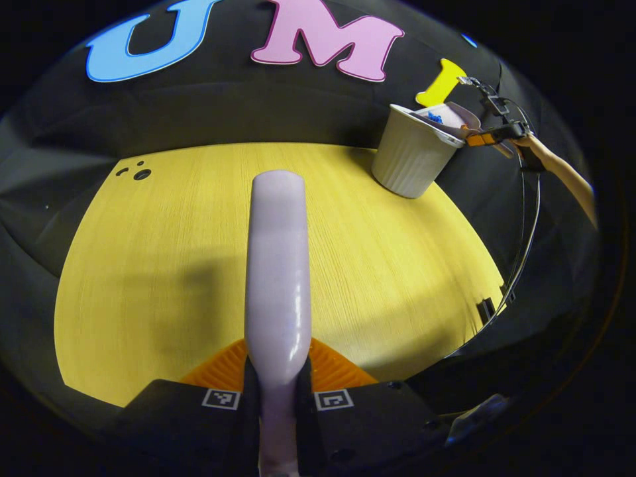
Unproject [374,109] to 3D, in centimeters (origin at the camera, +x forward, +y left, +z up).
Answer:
(49.6, -18.8, 41.8)

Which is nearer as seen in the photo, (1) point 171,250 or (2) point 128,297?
(2) point 128,297

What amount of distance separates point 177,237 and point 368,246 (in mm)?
353

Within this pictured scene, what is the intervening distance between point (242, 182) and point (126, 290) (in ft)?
1.127

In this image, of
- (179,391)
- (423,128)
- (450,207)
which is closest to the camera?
(179,391)

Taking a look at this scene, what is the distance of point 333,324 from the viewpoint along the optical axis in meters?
0.286

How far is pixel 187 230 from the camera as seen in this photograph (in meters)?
0.322

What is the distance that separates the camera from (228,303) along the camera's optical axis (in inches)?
10.57

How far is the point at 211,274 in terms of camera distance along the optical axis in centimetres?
28.7

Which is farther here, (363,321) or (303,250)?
(363,321)

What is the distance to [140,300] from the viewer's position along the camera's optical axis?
0.222m

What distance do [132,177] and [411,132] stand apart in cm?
69.4

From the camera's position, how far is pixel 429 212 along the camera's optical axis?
20.72 inches

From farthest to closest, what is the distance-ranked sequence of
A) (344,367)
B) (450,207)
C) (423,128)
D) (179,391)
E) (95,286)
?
(450,207)
(423,128)
(95,286)
(344,367)
(179,391)

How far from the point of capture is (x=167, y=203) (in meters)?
0.344

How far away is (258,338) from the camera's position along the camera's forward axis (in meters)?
0.099

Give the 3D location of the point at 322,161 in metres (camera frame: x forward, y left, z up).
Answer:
(0.558, -0.021, 0.243)

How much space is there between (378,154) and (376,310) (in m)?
0.452

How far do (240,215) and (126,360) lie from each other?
0.352 m

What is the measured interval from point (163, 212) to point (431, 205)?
26.69 inches

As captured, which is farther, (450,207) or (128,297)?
(450,207)

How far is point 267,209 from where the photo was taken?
0.132m

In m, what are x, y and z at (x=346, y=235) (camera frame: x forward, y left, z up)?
(0.405, -0.056, 0.007)
